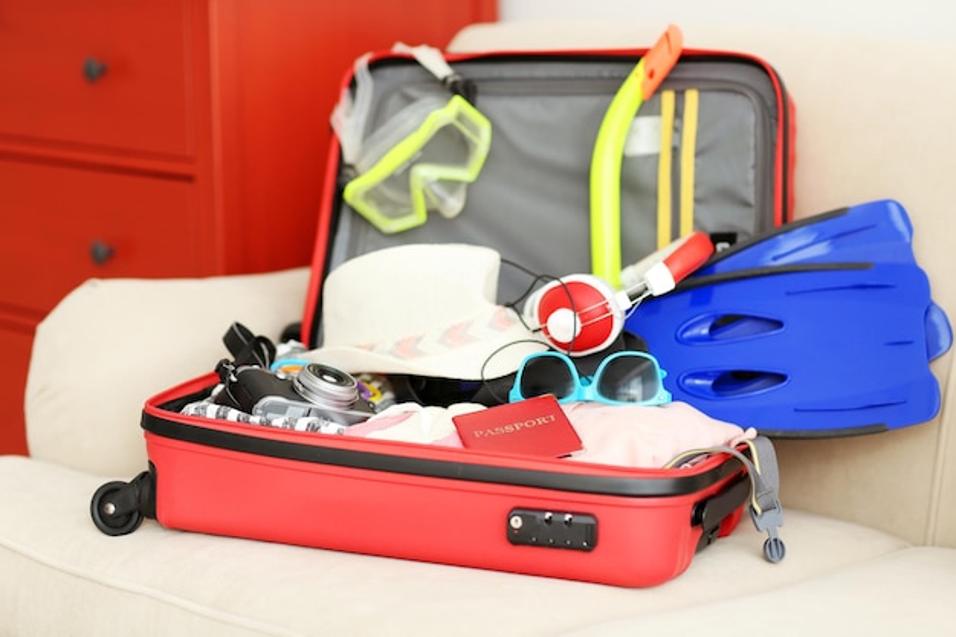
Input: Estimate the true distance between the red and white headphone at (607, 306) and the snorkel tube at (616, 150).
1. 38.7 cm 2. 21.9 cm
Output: 2. 21.9 cm
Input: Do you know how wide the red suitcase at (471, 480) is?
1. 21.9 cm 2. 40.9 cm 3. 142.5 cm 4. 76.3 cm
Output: 2. 40.9 cm
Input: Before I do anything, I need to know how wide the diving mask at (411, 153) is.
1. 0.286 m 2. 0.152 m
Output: 2. 0.152 m
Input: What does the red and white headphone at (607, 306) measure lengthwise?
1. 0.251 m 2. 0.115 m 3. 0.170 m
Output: 3. 0.170 m
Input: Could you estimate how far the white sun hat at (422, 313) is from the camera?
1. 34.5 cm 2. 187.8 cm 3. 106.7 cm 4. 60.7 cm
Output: 2. 187.8 cm
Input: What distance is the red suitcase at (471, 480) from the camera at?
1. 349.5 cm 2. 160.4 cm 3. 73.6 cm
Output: 2. 160.4 cm
